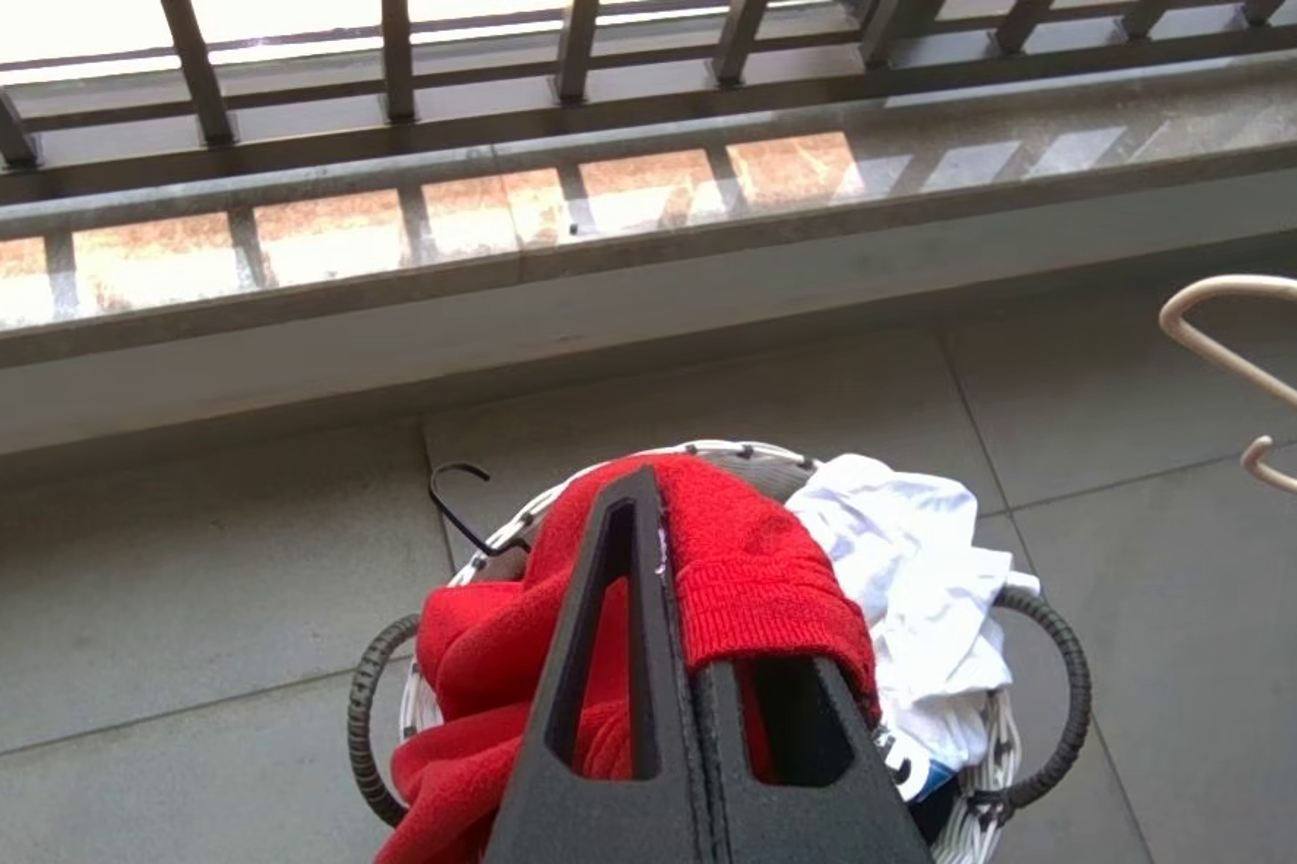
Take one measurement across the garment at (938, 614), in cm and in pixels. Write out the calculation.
Real size ≈ 18.2 cm
Edge pixels: (881, 464), (986, 740)
Size in pixels = sqrt((986 - 881)^2 + (740 - 464)^2) = 295 px
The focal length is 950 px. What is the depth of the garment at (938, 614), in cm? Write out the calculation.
Distance from the camera = focal length * real size / size in pixels = 950 * 18.2 / 295 = 58.6 cm
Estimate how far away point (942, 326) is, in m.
1.06
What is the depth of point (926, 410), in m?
1.03
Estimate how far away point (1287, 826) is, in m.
0.96
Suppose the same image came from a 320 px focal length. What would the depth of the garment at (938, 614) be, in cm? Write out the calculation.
Distance from the camera = focal length * real size / size in pixels = 320 * 18.2 / 295 = 19.7 cm
